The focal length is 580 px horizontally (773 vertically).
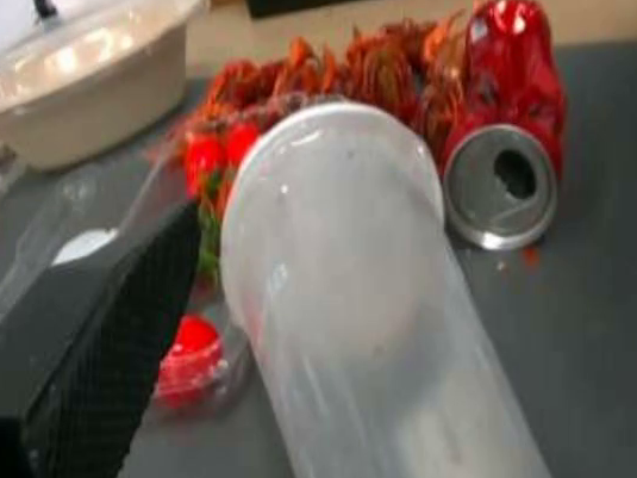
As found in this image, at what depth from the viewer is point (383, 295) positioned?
16.9 cm

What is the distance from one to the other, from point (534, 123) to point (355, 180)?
107 mm

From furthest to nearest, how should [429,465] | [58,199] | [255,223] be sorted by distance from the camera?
[58,199] > [255,223] > [429,465]

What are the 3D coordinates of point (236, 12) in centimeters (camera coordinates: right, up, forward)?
(-10.2, 21.5, 73.6)

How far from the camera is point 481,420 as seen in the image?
147 mm

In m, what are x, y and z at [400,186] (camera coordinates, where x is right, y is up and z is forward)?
(0.029, 0.014, 0.199)

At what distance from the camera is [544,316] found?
24.0 centimetres

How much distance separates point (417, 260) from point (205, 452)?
0.409 feet

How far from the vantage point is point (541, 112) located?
0.28m

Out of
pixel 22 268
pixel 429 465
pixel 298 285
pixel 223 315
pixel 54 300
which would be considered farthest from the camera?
pixel 22 268

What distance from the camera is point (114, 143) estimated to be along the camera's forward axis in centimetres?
51.7

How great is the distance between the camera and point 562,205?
28.6 cm

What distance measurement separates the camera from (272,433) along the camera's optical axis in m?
0.25

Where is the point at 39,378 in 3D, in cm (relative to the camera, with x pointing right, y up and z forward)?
(-3.4, -1.3, 7.6)

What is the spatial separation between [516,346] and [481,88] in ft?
0.35

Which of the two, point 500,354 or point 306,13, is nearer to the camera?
point 500,354

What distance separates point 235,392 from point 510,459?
0.509 feet

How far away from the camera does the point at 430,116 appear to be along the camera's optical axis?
34.7cm

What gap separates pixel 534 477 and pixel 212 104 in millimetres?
360

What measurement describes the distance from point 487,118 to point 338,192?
9.8 cm

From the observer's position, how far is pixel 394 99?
389 millimetres

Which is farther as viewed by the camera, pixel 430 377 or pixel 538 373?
pixel 538 373

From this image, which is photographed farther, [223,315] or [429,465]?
[223,315]
